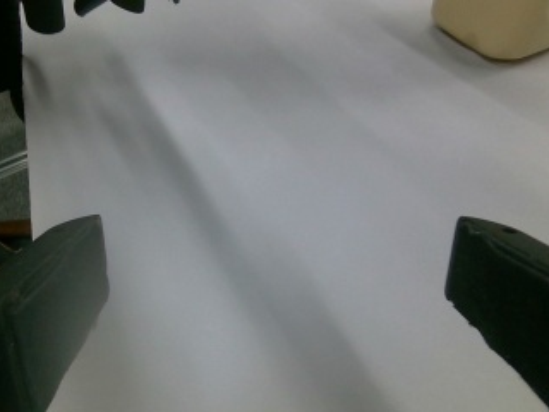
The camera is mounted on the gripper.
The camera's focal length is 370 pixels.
nearer of the spot at pixel <57, 117> and the spot at pixel <266, 268> ... the spot at pixel <266, 268>
range to the spot at pixel <455, 109> ... 9.4 inches
the spot at pixel <386, 114> depth value ... 9.5 inches
camera range to the spot at pixel <506, 102> ... 9.4 inches
the spot at pixel <108, 354> depth value ... 6.4 inches
lens-to-spot at pixel <494, 54> distance ... 10.0 inches
